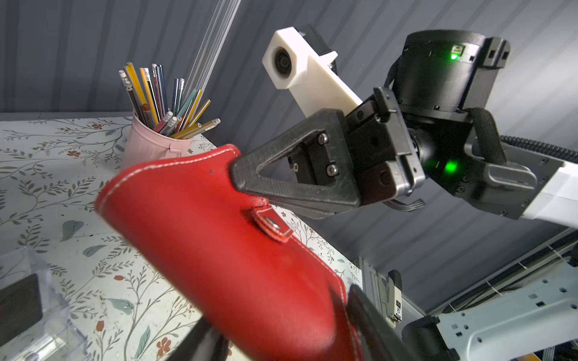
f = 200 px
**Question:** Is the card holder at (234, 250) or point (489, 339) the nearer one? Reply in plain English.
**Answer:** It's the card holder at (234, 250).

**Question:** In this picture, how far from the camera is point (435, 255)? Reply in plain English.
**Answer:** The camera is 0.588 m from point (435, 255).

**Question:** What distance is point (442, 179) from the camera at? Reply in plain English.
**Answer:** About 0.196 m from the camera.

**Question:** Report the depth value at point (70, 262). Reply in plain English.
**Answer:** That's 0.238 m.

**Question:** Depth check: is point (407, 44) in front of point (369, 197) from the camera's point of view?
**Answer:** Nope

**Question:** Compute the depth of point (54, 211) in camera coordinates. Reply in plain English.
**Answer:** The camera is 0.264 m from point (54, 211).

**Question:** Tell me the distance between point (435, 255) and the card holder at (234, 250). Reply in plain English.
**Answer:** I get 0.706 m.

